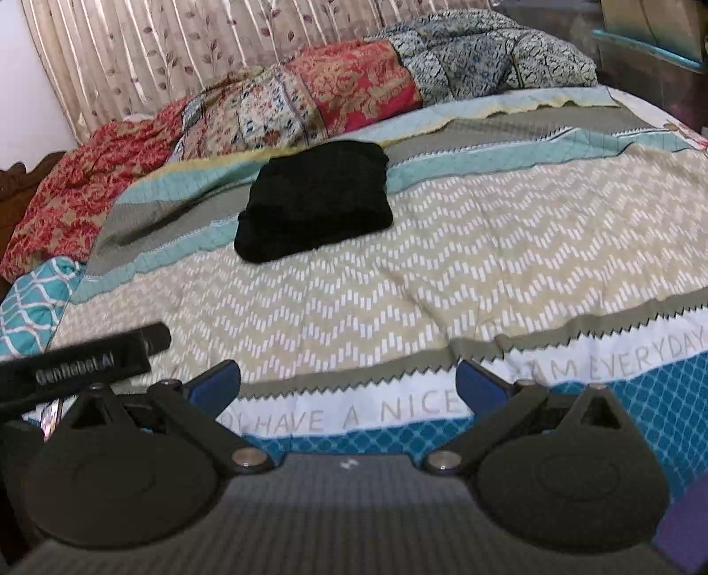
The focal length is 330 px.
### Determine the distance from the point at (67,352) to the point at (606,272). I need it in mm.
Approximately 356 millimetres.

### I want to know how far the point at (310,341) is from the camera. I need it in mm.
Approximately 307 millimetres.

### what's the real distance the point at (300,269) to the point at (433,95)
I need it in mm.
Approximately 507 millimetres.

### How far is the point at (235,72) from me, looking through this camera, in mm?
Approximately 826 millimetres.

